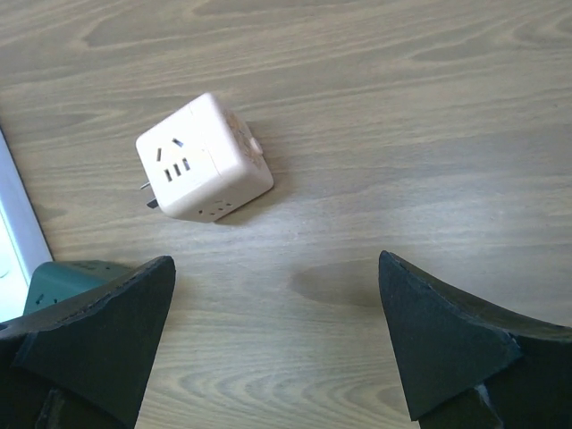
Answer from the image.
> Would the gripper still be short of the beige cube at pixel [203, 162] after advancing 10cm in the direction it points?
Nope.
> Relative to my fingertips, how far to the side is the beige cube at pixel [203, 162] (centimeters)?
Left: 4.1cm.
